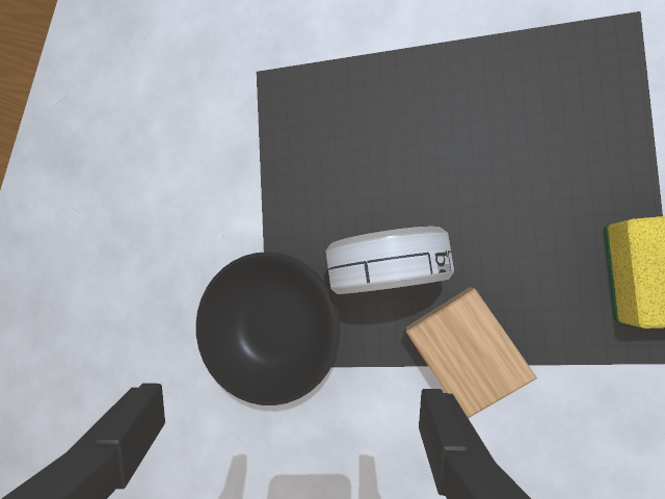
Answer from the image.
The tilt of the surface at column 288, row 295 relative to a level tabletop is 0 deg.
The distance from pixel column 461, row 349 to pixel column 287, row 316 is 139 millimeters.
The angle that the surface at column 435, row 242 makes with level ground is 50 deg.
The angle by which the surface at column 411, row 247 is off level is 23 deg.
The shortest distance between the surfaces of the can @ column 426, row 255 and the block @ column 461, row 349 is 17 millimeters.
